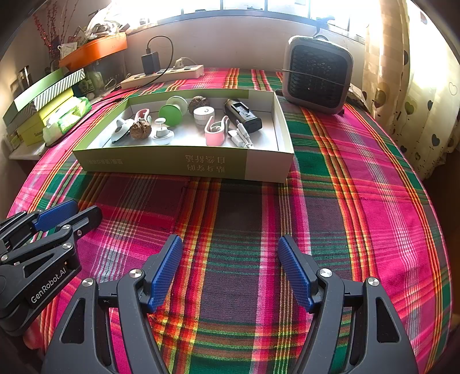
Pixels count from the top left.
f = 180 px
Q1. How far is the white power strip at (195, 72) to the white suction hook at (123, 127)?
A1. 292 mm

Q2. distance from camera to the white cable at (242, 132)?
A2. 184 mm

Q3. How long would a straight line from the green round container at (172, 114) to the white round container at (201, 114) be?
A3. 40 mm

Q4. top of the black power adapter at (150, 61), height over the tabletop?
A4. 87 mm

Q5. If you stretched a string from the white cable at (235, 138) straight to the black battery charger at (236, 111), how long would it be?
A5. 44 mm

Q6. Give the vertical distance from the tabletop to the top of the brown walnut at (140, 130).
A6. 26 mm

